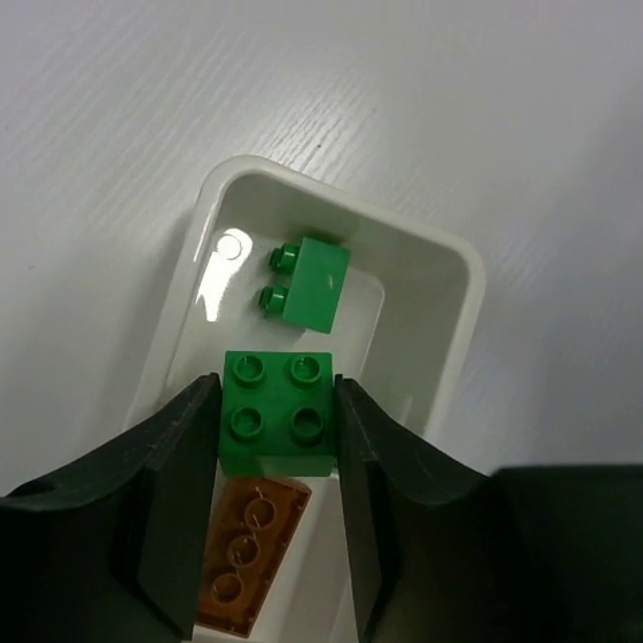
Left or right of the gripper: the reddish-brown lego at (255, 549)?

left

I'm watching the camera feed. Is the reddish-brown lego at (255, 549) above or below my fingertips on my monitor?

below

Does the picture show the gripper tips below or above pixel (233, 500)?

above

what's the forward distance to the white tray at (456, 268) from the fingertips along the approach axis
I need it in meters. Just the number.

0.044

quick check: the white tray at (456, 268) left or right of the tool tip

right

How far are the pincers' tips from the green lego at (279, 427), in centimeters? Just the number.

1.6

